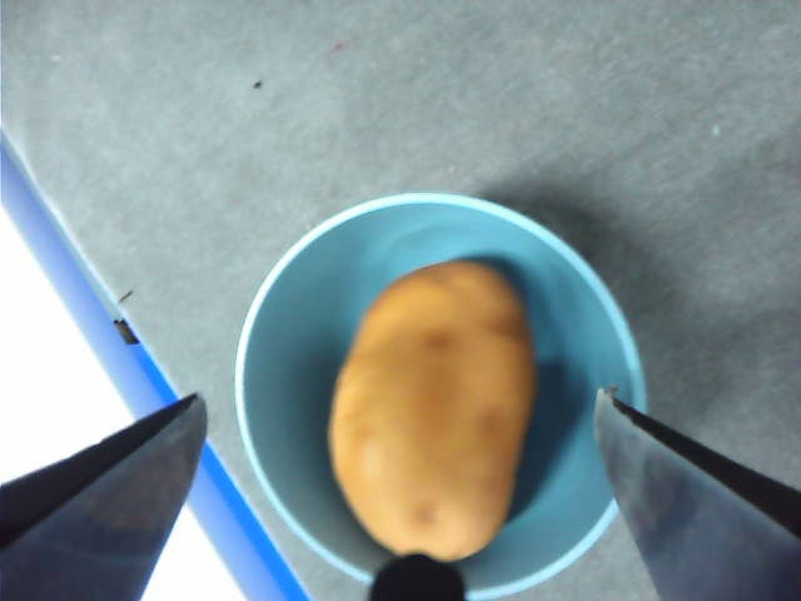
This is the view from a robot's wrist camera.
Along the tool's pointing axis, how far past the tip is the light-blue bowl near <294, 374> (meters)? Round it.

Approximately 0.05 m

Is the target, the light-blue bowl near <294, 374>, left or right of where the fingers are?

Left

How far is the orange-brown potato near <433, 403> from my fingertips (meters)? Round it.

Approximately 0.02 m

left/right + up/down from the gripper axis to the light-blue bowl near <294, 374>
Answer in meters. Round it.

Left: 0.04 m; down: 0.02 m

